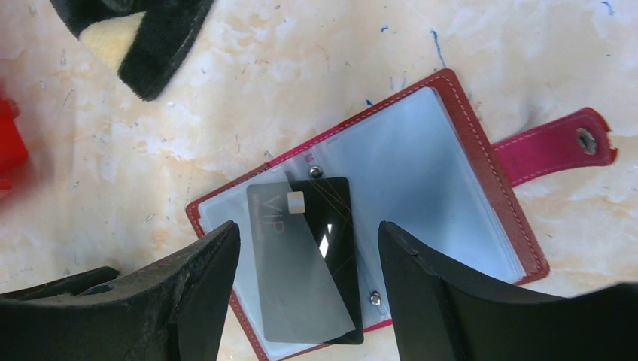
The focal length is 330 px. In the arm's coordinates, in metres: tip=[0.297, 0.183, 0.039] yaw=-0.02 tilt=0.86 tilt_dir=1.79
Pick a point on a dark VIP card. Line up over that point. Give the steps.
Dark VIP card: pixel (299, 210)
Spot straight below the gripper: (320, 221)
Offset right in the picture ≈ -0.011 m
Offset up in the picture ≈ 0.005 m
Picture right, in the arm's axes = (cos(yaw), sin(yaw)) = (cos(-0.02), sin(-0.02)) = (1.000, -0.020)
Picture up, in the arm's axes = (-sin(yaw), cos(yaw)) = (0.020, 1.000)
Move = offset right * picture right + offset up * picture up = -0.011 * (1.000, -0.020) + 0.005 * (0.020, 1.000) = (-0.011, 0.005) m
New position = tip + move = (0.297, 0.183) + (-0.011, 0.005) = (0.286, 0.188) m
Distance to move = sqrt((-0.011)^2 + 0.005^2) = 0.012 m
Lined up already (within 0.02 m)? 0.012 < 0.02, so yes
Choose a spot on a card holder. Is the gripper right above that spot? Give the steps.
Card holder: pixel (411, 152)
Spot straight below the gripper: (320, 221)
Offset right in the picture ≈ 0.044 m
Offset up in the picture ≈ 0.035 m
Picture right, in the arm's axes = (cos(yaw), sin(yaw)) = (cos(-0.02), sin(-0.02)) = (1.000, -0.020)
Picture up, in the arm's axes = (-sin(yaw), cos(yaw)) = (0.020, 1.000)
Move = offset right * picture right + offset up * picture up = 0.044 * (1.000, -0.020) + 0.035 * (0.020, 1.000) = (0.045, 0.034) m
New position = tip + move = (0.297, 0.183) + (0.045, 0.034) = (0.342, 0.217) m
Distance to move = sqrt(0.045^2 + 0.034^2) = 0.056 m
Lined up (within 0.02 m)? 0.056 >= 0.02, so no
